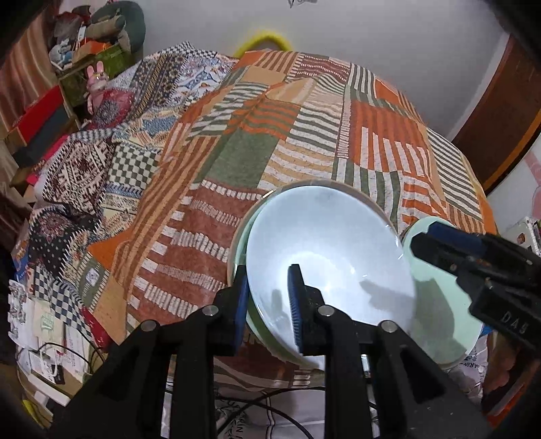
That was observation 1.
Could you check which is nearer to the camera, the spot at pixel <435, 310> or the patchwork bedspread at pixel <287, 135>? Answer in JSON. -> {"estimate": "spot at pixel <435, 310>"}
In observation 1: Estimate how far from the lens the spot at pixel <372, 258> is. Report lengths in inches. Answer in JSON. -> {"estimate_in": 6.3}
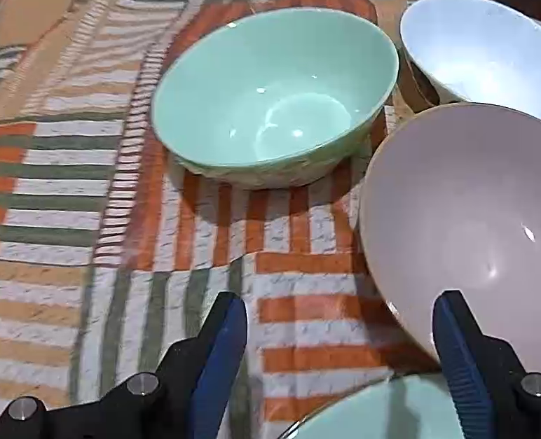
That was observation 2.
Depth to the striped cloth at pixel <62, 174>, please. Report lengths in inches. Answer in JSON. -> {"estimate_in": 10.9}
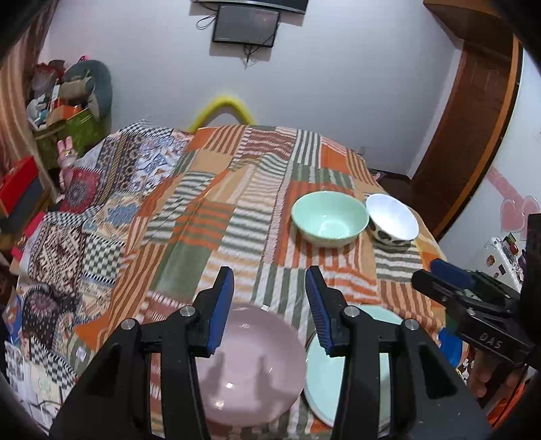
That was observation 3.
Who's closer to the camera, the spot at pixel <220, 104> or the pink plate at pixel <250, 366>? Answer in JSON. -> {"estimate": "pink plate at pixel <250, 366>"}
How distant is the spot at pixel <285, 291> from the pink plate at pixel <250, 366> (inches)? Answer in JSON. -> {"estimate_in": 5.0}
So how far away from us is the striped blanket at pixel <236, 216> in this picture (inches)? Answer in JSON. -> {"estimate_in": 16.2}
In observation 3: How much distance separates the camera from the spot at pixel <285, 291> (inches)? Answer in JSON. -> {"estimate_in": 12.1}
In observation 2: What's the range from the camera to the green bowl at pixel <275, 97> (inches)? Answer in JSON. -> {"estimate_in": 11.3}
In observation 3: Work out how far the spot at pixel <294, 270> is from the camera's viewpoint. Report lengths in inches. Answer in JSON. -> {"estimate_in": 13.4}
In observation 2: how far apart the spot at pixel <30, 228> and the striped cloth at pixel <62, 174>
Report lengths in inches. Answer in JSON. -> {"estimate_in": 1.8}
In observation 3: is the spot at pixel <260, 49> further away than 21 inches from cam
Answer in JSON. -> {"estimate": true}
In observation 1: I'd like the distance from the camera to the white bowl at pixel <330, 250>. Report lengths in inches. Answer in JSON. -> {"estimate_in": 6.4}
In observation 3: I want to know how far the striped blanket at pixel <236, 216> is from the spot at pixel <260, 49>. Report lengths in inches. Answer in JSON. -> {"estimate_in": 51.6}
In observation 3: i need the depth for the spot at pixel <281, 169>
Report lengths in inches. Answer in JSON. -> {"estimate_in": 24.2}
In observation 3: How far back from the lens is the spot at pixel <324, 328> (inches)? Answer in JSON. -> {"estimate_in": 3.1}
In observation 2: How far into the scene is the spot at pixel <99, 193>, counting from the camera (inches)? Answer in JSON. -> {"estimate_in": 10.6}
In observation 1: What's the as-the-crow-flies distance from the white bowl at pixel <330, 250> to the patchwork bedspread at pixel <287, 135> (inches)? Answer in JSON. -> {"estimate_in": 8.0}
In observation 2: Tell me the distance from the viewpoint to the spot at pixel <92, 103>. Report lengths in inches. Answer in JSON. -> {"estimate_in": 11.9}
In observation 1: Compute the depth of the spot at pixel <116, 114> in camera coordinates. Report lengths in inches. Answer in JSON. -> {"estimate_in": 20.0}
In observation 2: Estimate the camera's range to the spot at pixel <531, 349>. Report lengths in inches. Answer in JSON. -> {"estimate_in": 7.0}
